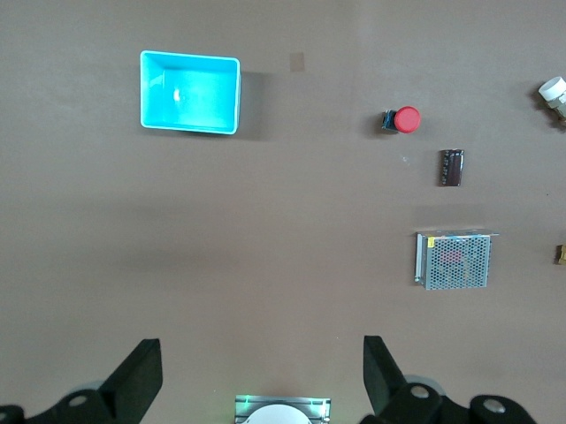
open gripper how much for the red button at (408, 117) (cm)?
Roughly 4.0 centimetres
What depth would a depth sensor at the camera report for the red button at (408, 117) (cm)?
Roughly 50.4 centimetres
